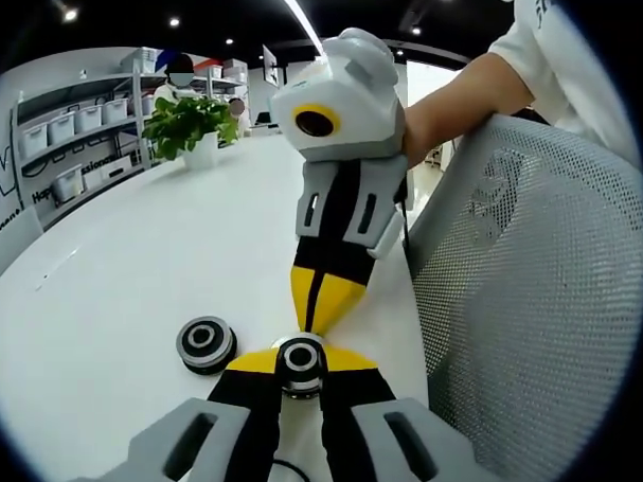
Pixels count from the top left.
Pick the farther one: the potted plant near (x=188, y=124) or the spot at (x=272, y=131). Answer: the spot at (x=272, y=131)
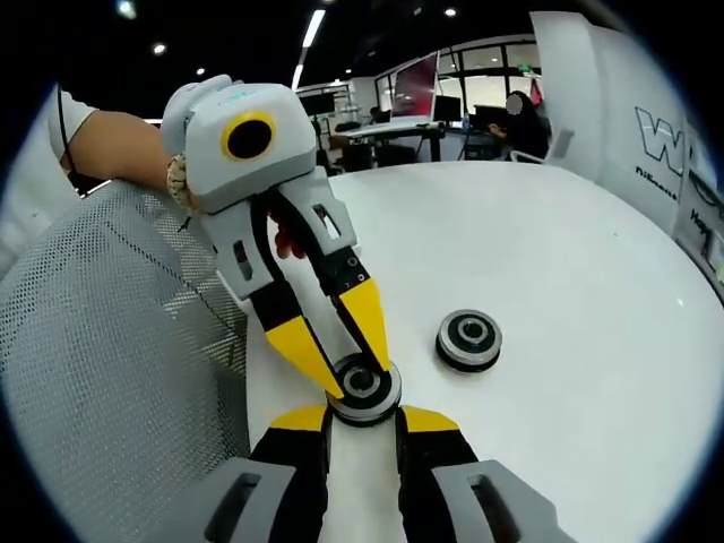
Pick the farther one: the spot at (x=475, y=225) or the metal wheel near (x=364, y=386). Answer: the spot at (x=475, y=225)
